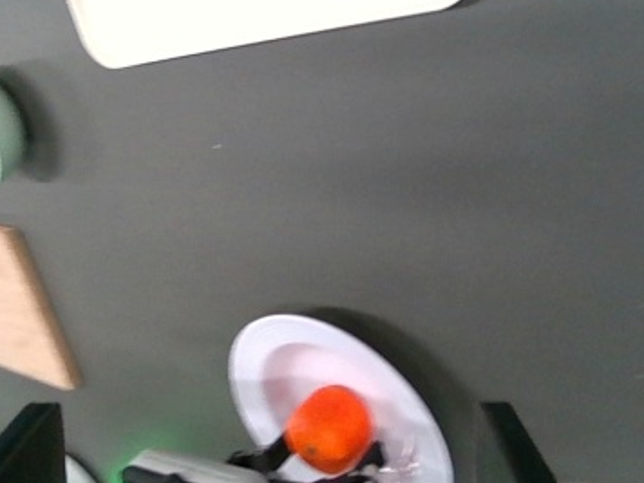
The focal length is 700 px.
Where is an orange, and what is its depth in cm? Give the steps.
Pixel: (330, 426)
Endpoints: (306, 461), (358, 396)
Size in pixels = sqrt((358 - 306)^2 + (461 - 396)^2) = 83 px
True size: about 6.6 cm
Distance from the camera = focal length * true size / size in pixels = 700 * 6.6 / 83 = 55.7 cm
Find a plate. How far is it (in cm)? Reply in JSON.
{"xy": [286, 357], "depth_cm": 61.0}
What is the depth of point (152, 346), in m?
0.780
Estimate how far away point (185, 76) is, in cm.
57.1
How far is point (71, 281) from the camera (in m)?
0.834
